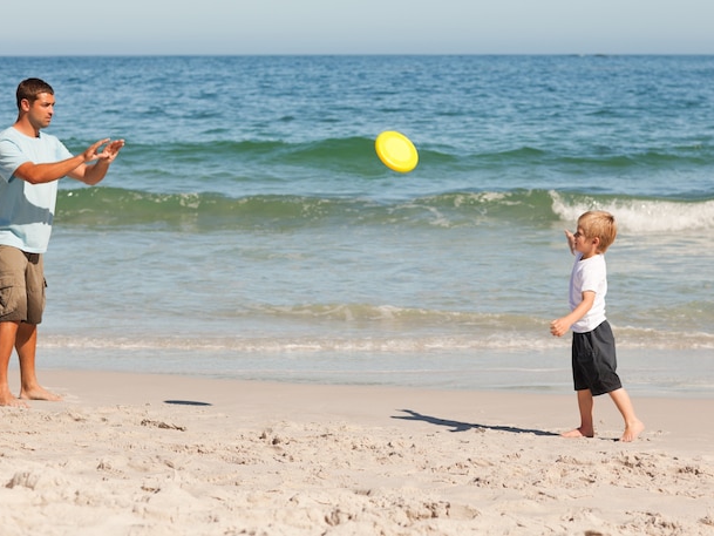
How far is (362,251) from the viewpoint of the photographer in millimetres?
20555

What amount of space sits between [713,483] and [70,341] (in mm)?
7078

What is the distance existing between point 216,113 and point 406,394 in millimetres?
39829

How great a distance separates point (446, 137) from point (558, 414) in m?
30.2

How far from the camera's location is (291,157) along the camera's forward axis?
3641cm

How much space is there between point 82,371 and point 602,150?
26.3m

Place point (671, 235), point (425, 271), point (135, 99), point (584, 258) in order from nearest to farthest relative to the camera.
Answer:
1. point (584, 258)
2. point (425, 271)
3. point (671, 235)
4. point (135, 99)

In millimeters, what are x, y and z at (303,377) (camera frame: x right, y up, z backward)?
(-337, -681, -12169)

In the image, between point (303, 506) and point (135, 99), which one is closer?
point (303, 506)

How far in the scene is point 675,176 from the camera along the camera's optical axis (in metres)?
33.7

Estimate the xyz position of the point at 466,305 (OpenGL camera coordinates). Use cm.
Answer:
(88, -30, -1577)

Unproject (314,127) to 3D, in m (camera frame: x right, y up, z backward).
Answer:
(-0.96, 3.19, -44.24)

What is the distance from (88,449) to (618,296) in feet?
28.5

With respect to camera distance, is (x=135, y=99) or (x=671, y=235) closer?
(x=671, y=235)

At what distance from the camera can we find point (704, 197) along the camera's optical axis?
2915 cm

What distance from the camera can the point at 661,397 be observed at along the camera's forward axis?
11.1m

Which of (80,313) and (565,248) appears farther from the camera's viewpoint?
(565,248)

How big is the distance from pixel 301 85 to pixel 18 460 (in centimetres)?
6750

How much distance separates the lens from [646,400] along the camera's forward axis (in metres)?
10.8

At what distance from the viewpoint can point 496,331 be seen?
47.4 ft

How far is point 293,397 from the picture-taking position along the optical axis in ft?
36.2

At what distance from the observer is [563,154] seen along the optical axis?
1445 inches

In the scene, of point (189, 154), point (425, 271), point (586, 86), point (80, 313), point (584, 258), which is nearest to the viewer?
point (584, 258)
